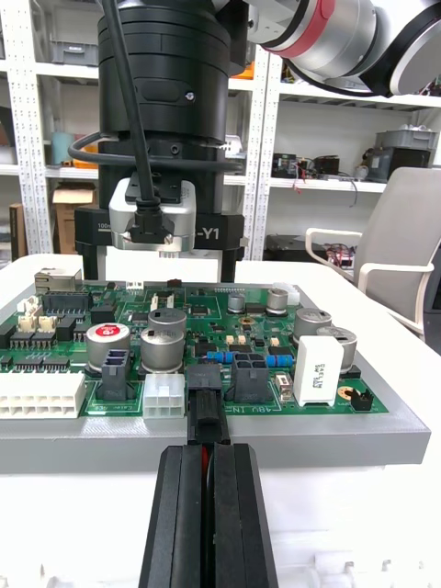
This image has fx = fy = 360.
What gripper opening do I need for the white relay at (x=317, y=367)? Use centimeters.
approx. 1.8 cm
Estimate the camera's range to the black header at (x=205, y=378). Use centimeters.
approx. 14.1 cm
What's the end-to-end length of the white relay at (x=317, y=367)? Use centimeters.
approx. 2.9 cm
How broad is the white connector at (x=165, y=397)? Use centimeters.
approx. 1.5 cm
